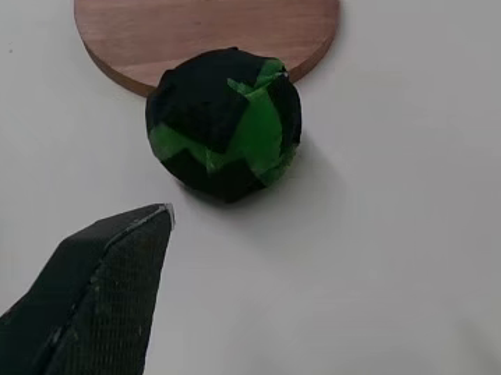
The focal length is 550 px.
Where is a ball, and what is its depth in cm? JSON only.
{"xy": [225, 124], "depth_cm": 19.3}
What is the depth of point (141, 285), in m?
0.086
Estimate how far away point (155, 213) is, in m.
0.095
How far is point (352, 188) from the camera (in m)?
0.244
